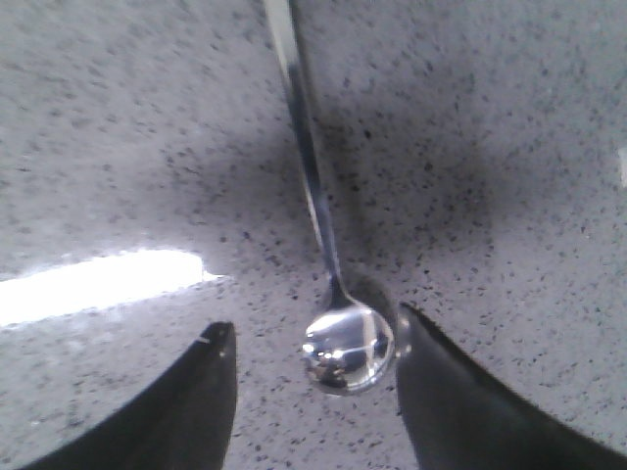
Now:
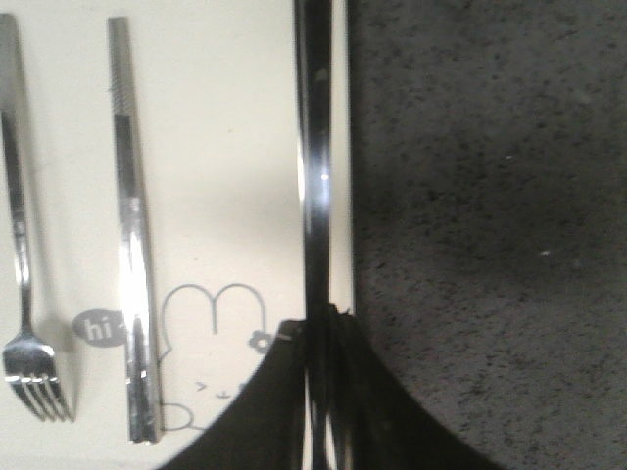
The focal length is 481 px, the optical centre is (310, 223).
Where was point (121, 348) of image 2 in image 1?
out of view
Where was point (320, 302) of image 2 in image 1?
moved
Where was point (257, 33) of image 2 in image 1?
out of view
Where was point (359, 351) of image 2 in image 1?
on the gripper
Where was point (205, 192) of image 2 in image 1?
out of view
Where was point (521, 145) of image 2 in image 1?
[33, 142]
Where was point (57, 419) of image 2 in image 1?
out of view
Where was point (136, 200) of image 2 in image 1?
out of view
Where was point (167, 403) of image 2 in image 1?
out of view
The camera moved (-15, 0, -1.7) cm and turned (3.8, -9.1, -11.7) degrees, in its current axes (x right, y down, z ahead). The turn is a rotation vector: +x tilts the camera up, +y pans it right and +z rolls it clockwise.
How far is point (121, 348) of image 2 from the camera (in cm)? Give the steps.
Match in image 1: out of view, so can't triangulate
Depth ≈ 22.5 cm
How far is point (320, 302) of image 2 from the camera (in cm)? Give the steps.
Match in image 1: it moved, so can't triangulate
Depth ≈ 11.4 cm
